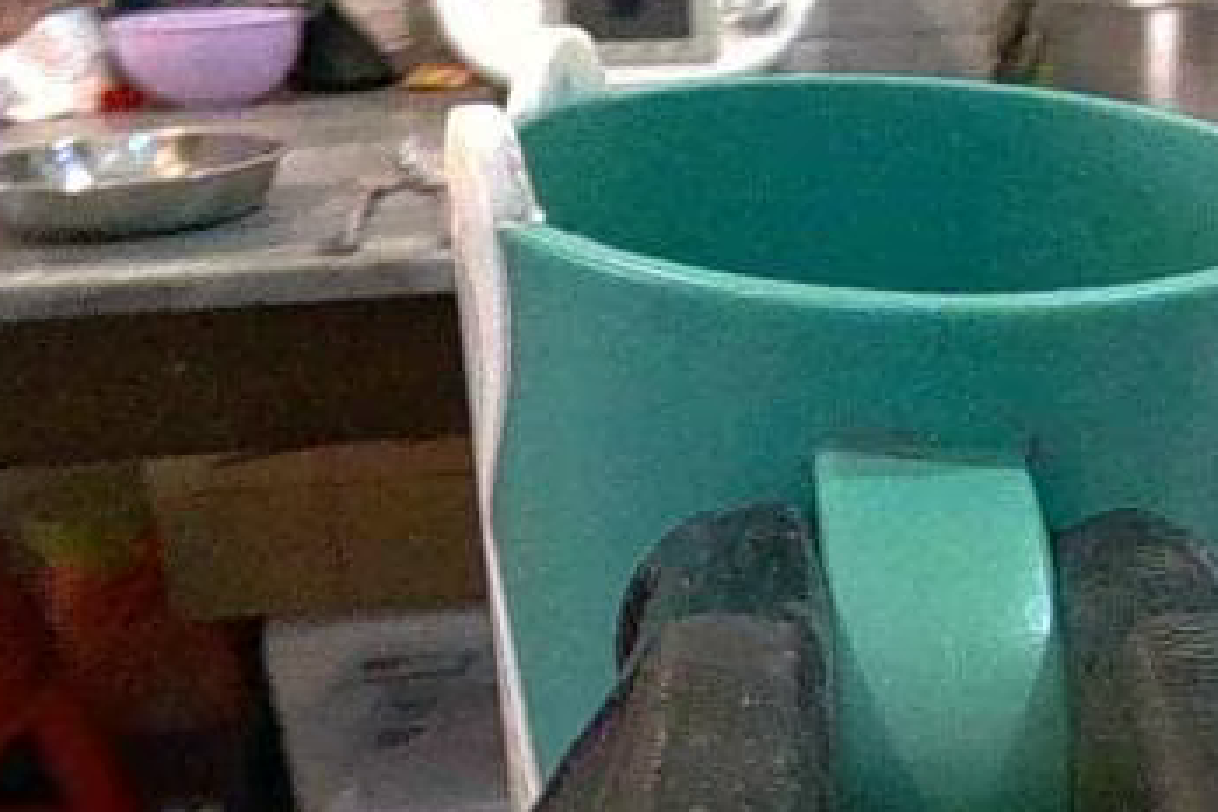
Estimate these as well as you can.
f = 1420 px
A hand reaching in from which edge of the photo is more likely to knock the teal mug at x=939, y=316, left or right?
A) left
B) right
B
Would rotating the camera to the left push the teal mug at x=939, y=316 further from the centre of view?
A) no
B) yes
B
